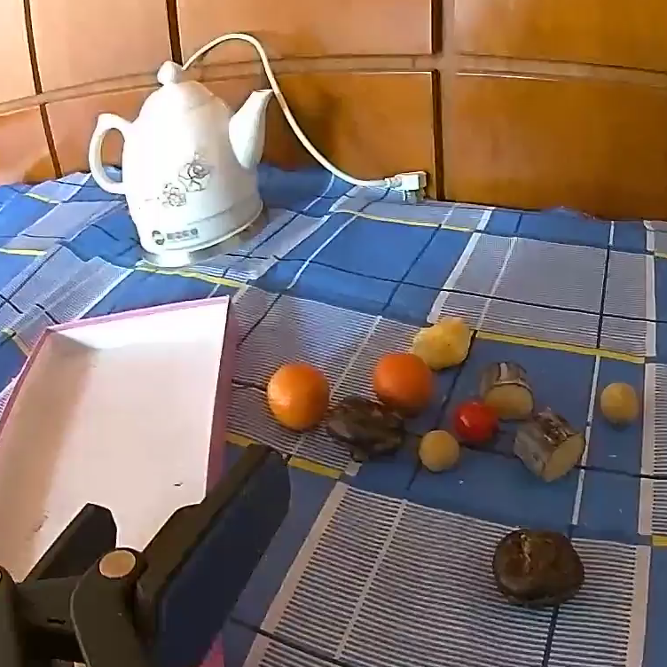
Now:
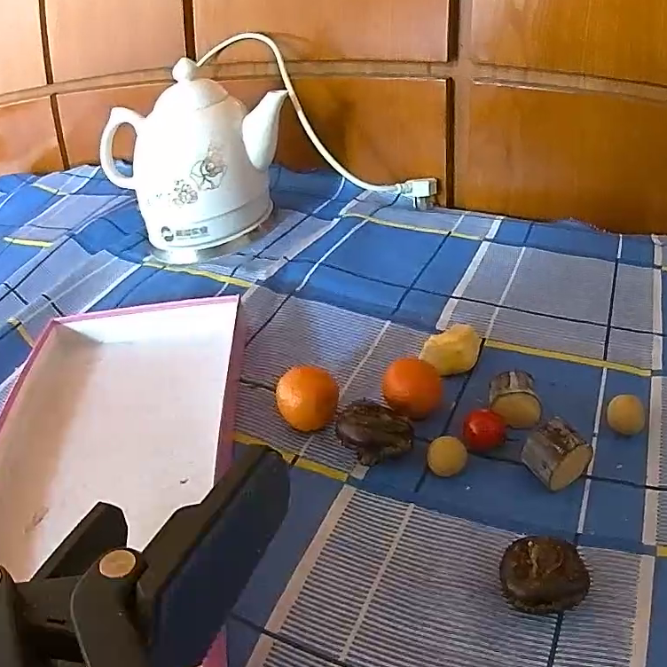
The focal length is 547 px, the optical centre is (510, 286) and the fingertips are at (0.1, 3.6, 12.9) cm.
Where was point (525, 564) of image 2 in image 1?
[518, 559]
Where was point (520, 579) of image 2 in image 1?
[513, 574]
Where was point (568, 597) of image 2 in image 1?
[563, 590]
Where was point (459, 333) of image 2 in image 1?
[448, 326]
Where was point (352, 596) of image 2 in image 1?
[346, 594]
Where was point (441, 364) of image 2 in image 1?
[431, 358]
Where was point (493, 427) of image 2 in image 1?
[484, 419]
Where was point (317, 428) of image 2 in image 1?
[309, 426]
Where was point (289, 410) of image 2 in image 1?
[280, 409]
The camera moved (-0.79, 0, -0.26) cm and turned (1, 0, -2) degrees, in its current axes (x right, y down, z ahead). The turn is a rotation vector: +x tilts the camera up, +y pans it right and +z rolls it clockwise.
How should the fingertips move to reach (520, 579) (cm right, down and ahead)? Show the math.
Same point in image 1: (513, 574)
Lens distortion: too large to triangulate
Depth by eye ≈ 23.4 cm
Right of the camera ≈ 0.5 cm
Down from the camera ≈ 14.0 cm
Offset = (right, down, depth) − fingertips = (0.5, 14.0, 23.4) − (0.1, 3.6, 12.9) = (0.4, 10.4, 10.5) cm
Is that point where the fingertips would close? no
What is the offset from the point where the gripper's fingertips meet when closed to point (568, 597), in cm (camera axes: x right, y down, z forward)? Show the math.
Same point in image 1: (563, 590)
Lens distortion: too large to triangulate
Depth by eye ≈ 23.0 cm
Right of the camera ≈ 2.8 cm
Down from the camera ≈ 14.9 cm
Offset = (right, down, depth) − fingertips = (2.8, 14.9, 23.0) − (0.1, 3.6, 12.9) = (2.7, 11.3, 10.1) cm
Is that point where the fingertips would close? no
